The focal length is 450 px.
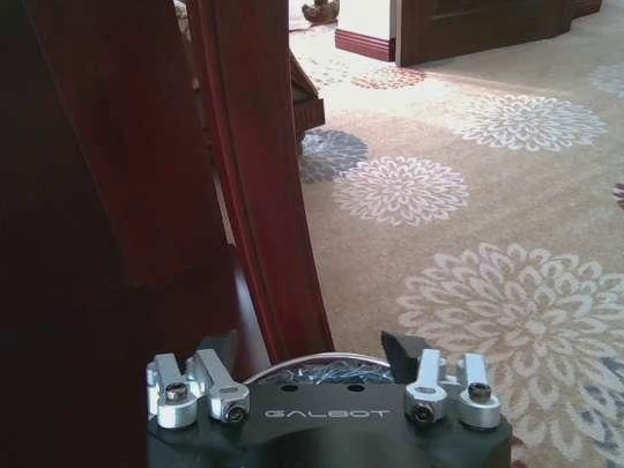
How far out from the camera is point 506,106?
4.799 feet

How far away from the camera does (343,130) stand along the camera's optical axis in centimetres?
142.8

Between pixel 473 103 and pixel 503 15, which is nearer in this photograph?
pixel 473 103

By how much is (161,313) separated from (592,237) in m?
0.820

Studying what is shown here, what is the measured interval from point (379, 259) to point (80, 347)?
55.4 centimetres

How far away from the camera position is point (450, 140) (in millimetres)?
1304

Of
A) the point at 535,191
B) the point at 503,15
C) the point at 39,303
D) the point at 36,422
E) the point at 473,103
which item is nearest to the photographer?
the point at 36,422

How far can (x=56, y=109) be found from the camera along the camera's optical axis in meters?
0.604

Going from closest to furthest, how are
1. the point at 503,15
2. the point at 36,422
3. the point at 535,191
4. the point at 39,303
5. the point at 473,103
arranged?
the point at 36,422 < the point at 39,303 < the point at 535,191 < the point at 473,103 < the point at 503,15

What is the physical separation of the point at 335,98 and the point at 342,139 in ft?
1.180

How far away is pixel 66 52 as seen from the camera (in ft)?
1.901

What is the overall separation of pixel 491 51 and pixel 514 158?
100.2cm

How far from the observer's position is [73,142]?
0.634m

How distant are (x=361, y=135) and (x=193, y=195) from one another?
743mm

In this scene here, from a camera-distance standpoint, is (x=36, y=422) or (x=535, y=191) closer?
(x=36, y=422)

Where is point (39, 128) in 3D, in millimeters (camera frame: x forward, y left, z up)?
(605, 377, 146)

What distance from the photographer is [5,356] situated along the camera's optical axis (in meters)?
0.668

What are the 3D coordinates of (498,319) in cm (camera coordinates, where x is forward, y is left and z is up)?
(75.0, -30.5, -14.1)

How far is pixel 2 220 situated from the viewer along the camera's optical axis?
63.1 centimetres

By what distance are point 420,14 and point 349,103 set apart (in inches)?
20.73

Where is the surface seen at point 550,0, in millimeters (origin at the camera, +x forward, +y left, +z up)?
(1959, -1007, 988)

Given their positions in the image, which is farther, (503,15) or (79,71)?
(503,15)

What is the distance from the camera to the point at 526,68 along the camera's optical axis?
1743 mm
